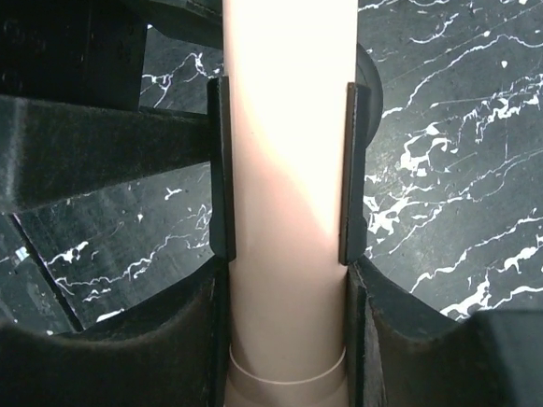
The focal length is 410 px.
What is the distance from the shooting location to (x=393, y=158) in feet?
1.03

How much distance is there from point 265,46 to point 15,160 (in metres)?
0.05

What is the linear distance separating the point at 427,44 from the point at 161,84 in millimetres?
211

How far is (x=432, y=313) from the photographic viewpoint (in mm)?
79

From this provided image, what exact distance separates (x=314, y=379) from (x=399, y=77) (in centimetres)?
26.0

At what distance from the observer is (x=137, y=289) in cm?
35.9

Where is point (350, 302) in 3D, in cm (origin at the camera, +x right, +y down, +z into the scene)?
(2.1, 2.6, 10.4)

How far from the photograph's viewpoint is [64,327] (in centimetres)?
37.6

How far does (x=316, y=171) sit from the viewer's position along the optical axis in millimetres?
96

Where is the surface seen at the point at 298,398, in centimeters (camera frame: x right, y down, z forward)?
(0.8, 5.3, 11.0)

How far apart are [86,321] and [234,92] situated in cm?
33.7

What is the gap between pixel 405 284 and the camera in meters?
0.33

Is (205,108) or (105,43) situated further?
(205,108)

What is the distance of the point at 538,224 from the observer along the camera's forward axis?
305 millimetres

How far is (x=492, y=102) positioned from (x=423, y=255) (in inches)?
5.20

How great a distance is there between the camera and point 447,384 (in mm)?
44

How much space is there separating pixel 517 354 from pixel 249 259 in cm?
7.8

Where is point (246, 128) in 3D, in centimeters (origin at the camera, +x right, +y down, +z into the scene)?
(-0.6, -1.8, 9.7)

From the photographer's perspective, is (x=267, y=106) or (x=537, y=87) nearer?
(x=267, y=106)

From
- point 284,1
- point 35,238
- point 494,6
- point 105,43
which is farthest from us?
point 35,238

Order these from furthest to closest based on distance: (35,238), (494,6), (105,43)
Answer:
(35,238), (494,6), (105,43)

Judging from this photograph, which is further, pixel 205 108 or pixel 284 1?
pixel 205 108

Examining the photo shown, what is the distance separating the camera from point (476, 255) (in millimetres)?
315
